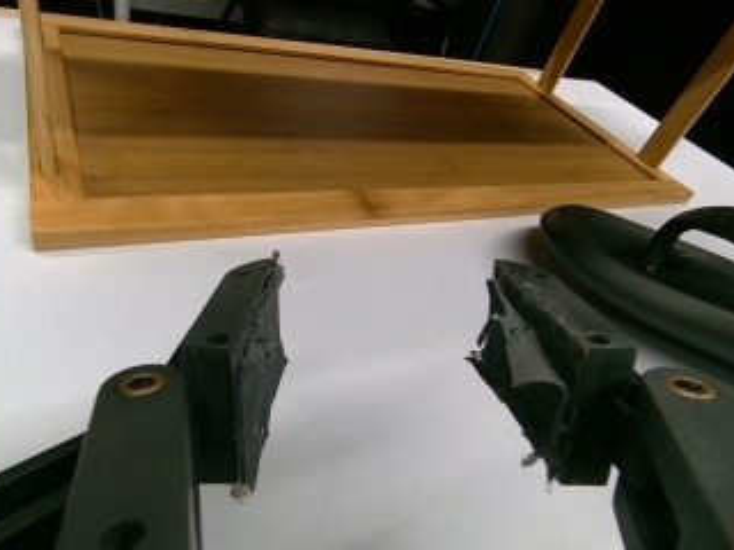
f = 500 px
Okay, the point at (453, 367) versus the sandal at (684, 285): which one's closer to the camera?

point at (453, 367)

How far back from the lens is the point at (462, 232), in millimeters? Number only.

288

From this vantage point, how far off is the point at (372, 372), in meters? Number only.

0.19

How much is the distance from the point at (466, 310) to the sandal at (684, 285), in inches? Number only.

5

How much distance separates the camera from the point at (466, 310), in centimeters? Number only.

24

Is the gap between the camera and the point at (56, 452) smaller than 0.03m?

no

